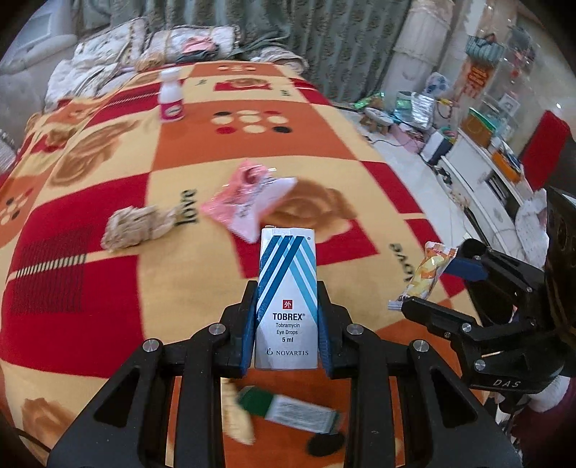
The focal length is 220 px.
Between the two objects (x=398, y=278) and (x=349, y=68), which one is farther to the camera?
(x=349, y=68)

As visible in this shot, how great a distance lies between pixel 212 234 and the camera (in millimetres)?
222

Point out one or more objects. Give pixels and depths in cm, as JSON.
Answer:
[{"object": "crumpled tissue", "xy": [139, 227], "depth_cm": 17.8}, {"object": "pink snack bag", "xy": [248, 202], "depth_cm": 21.3}]

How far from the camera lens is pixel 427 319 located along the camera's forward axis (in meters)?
0.106

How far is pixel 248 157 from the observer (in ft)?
0.996

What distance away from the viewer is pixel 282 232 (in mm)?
110

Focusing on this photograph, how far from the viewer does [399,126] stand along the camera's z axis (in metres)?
1.605

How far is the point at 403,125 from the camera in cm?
160.3

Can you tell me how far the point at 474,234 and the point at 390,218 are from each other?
147.0cm

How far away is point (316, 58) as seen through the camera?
60.27 inches

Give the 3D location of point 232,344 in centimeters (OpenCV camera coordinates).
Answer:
(-1.9, 3.9, 7.2)

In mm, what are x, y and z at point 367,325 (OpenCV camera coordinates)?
(79, 87, 192)

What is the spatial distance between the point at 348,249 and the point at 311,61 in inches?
81.22

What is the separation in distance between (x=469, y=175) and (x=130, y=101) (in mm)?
1998

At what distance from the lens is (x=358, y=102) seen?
1.826 meters

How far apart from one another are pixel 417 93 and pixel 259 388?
8.120 ft

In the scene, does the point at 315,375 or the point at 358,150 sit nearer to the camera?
the point at 315,375

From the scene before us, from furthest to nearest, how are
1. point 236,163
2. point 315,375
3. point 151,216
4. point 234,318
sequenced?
point 236,163
point 151,216
point 315,375
point 234,318
